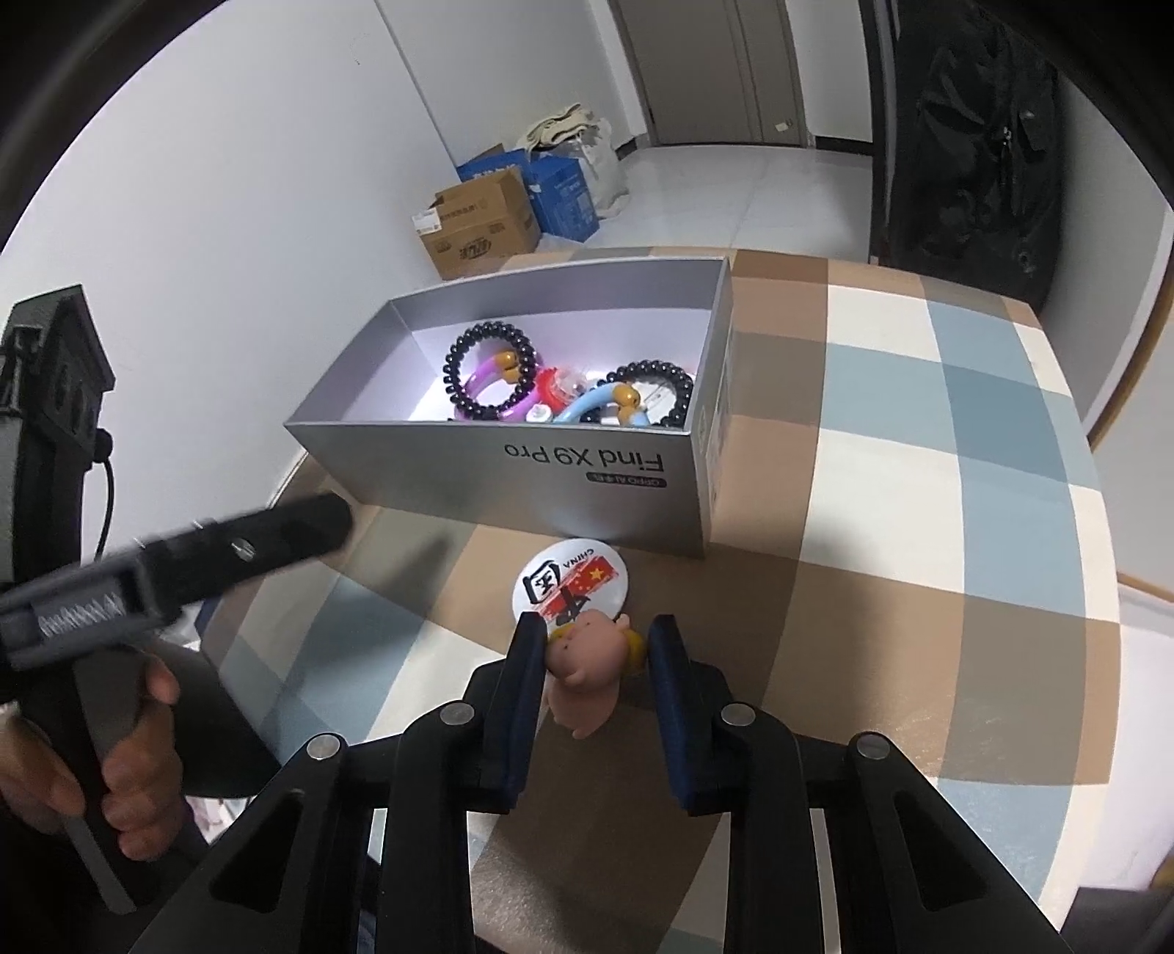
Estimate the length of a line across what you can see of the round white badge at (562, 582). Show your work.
True size ~ 4.0 cm
Endpoints: (513, 592), (627, 571)
Size in the image = sqrt((627 - 513)**2 + (592 - 571)**2) = 116 px
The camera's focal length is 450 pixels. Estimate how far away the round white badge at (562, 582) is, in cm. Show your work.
Depth = focal length * true size / size in the image = 450 * 4.0 / 116 = 15.5 cm
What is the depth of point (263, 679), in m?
0.168
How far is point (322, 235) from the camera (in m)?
0.750
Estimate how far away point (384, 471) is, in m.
0.171
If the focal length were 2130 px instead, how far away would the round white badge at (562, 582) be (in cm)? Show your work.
Depth = focal length * true size / size in the image = 2130 * 4.0 / 116 = 73.4 cm
